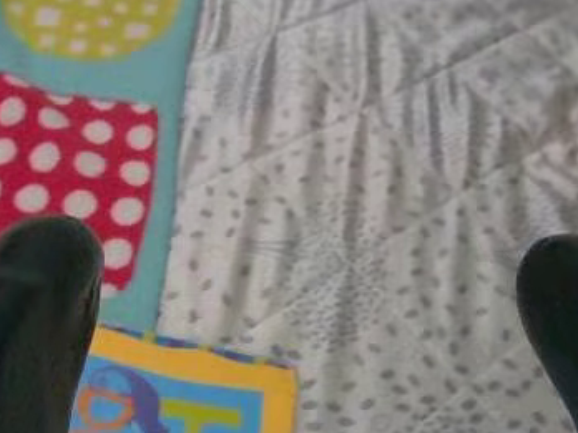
1. For this image, determine the depth of the spot at [186, 135]. Round it. Write numbers in words.
Forty-six centimetres.
2. For this image, determine the depth of the spot at [386, 243]. Round it. Write numbers in words.
Forty-three centimetres.
3. For this image, determine the depth of the spot at [399, 116]. Round it. Write numbers in words.
Fifty centimetres.
4. For this image, determine the depth of the spot at [40, 357]. Round it. Write numbers in words.
Eight centimetres.
5. For this image, determine the depth of the spot at [289, 14]. Round it. Write numbers in words.
Fifty-five centimetres.
6. For this image, determine the depth of the spot at [439, 262]. Round it. Write numbers in words.
Forty-three centimetres.
